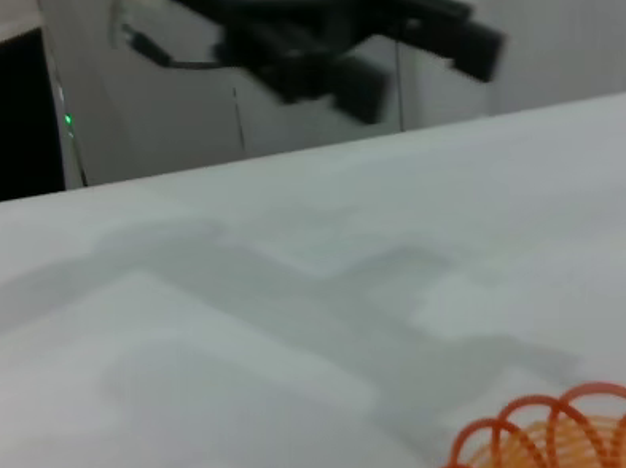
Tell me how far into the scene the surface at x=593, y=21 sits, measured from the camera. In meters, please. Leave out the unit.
1.098
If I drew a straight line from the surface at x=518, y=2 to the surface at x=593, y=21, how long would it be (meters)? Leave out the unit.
0.211
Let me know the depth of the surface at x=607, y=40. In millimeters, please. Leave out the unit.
1075
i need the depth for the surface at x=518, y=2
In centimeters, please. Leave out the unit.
129.3
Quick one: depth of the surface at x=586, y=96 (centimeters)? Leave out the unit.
114.0
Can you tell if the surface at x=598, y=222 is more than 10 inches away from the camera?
yes
